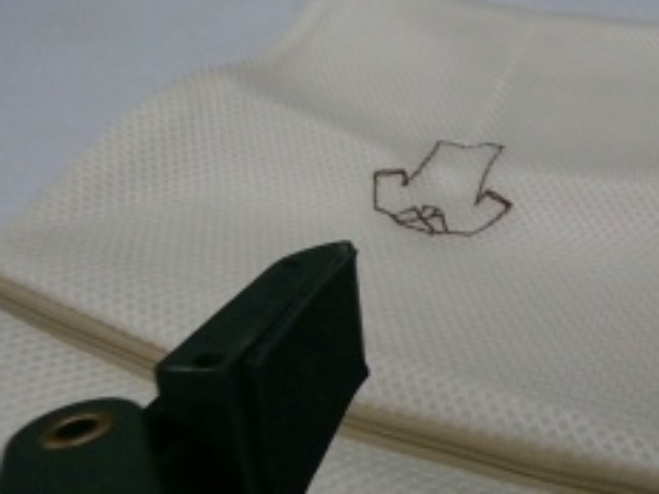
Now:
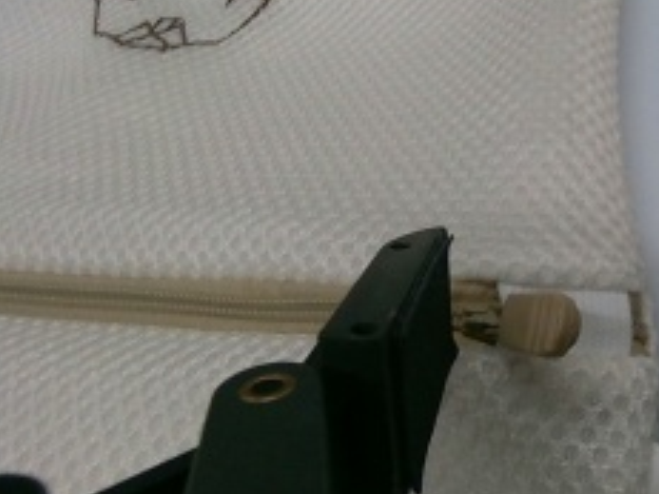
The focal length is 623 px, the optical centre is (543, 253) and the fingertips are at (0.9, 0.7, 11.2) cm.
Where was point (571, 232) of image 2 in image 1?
out of view
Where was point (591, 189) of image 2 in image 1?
out of view
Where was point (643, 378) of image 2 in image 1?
out of view
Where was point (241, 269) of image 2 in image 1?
[529, 437]
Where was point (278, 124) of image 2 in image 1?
[534, 318]
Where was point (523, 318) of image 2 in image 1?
out of view
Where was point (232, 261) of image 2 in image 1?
[524, 430]
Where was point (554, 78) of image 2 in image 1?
out of view
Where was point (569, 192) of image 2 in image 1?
out of view
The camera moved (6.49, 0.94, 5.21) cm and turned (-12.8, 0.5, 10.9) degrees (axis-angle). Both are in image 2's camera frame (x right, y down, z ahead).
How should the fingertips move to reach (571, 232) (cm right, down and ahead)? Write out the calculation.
Match in image 1: out of view, so can't triangulate
Depth ≈ 13.5 cm
Right of the camera = (x - centre x) · depth / focal length = (571 - 543) · 13.5 / 623 = 0.6 cm
Down from the camera = (y - centre y) · depth / focal length = (232 - 253) · 13.5 / 623 = -0.5 cm
Offset = (right, down, depth) - fingertips = (0.6, -0.5, 13.5) - (0.9, 0.7, 11.2) = (-0.3, -1.2, 2.3) cm
Between the fingers? no
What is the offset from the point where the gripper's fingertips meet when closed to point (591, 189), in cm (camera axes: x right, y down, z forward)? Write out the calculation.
Match in image 1: out of view, so can't triangulate
Depth ≈ 14.0 cm
Right of the camera = (x - centre x) · depth / focal length = (591 - 543) · 14.0 / 623 = 1.1 cm
Down from the camera = (y - centre y) · depth / focal length = (189 - 253) · 14.0 / 623 = -1.4 cm
Offset = (right, down, depth) - fingertips = (1.1, -1.4, 14.0) - (0.9, 0.7, 11.2) = (0.2, -2.1, 2.8) cm
Between the fingers? no
